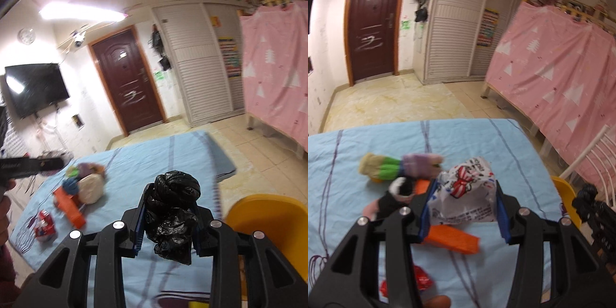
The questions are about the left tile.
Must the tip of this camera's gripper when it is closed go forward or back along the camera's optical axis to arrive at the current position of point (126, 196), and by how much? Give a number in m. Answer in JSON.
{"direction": "forward", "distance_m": 0.113}

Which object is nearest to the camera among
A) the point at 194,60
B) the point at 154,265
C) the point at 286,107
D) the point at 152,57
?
the point at 154,265

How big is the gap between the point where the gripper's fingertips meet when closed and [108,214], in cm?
13.5

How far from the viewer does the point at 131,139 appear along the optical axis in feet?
8.653

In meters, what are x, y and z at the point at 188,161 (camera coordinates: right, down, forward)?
(0.063, 0.014, 0.261)

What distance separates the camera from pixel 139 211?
3.44 inches

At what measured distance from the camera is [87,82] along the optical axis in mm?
2239

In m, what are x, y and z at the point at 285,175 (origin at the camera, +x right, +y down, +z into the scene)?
(1.105, 0.168, 0.838)

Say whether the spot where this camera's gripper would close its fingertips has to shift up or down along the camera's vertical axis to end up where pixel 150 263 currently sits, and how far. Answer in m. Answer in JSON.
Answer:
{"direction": "down", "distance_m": 0.077}

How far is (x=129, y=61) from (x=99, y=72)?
0.563m

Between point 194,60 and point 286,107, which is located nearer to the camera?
point 286,107

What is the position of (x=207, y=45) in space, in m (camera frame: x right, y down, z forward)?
(0.706, -1.569, 1.541)

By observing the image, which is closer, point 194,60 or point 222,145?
point 222,145

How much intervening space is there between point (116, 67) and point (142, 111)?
0.977 meters

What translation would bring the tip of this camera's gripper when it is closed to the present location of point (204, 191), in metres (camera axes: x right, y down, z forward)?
(0.058, 0.009, 0.063)

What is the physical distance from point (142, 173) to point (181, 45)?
6.639 ft

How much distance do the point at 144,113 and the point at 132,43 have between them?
136.1 centimetres

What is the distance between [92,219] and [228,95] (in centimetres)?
236.0

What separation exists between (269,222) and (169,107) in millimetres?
2593

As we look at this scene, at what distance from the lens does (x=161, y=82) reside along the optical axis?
7.744ft

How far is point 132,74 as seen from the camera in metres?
2.298

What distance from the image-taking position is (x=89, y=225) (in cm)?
20.3

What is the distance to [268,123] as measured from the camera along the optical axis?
1145mm

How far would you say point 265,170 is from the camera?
3.264ft

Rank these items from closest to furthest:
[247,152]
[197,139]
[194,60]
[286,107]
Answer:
[197,139]
[286,107]
[247,152]
[194,60]

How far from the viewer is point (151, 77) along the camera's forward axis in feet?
7.574
